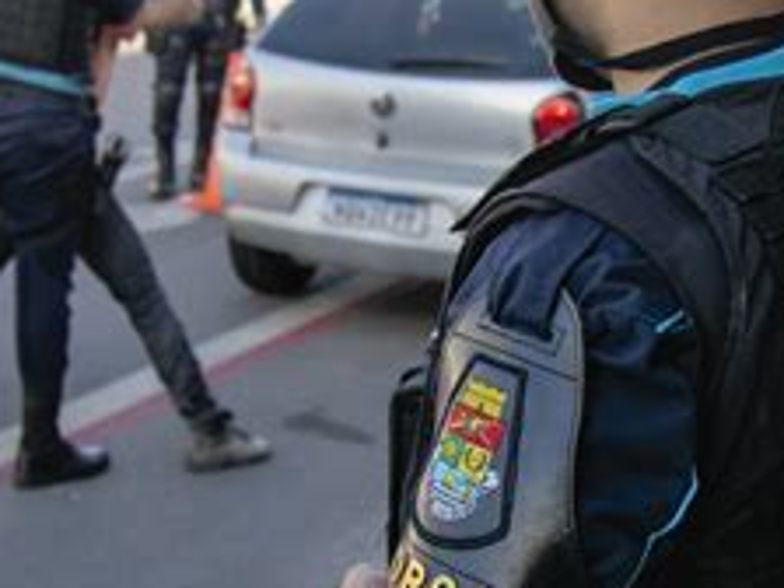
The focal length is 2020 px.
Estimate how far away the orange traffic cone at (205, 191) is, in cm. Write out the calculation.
Endpoints: (213, 156), (215, 215)
Real size ~ 30.4 cm
Apparent size = sqrt((215 - 213)**2 + (215 - 156)**2) = 59 px
Depth = focal length * real size / apparent size = 2020 * 30.4 / 59 = 1040.8 cm
